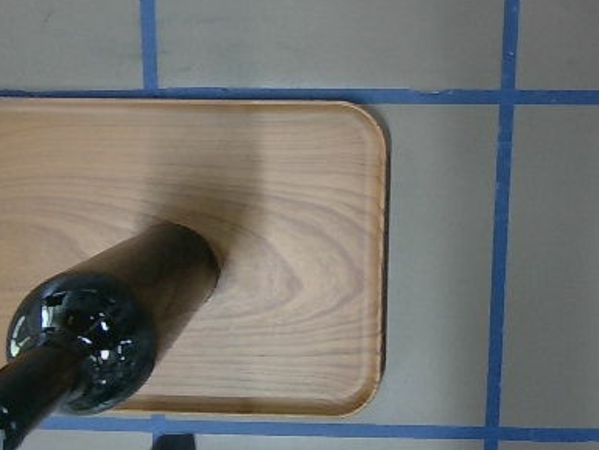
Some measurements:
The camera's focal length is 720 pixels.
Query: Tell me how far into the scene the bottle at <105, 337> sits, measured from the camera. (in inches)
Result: The depth is 13.8 inches.
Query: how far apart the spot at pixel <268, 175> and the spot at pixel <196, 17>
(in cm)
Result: It comes to 11.7 centimeters.
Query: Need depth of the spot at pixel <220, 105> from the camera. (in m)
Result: About 0.498 meters from the camera.
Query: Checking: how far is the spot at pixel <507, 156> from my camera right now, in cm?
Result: 48.3 centimeters from the camera.
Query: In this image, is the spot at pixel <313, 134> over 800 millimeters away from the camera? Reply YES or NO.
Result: NO
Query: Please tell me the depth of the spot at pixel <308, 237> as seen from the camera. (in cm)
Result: 50.7 centimeters, roughly.
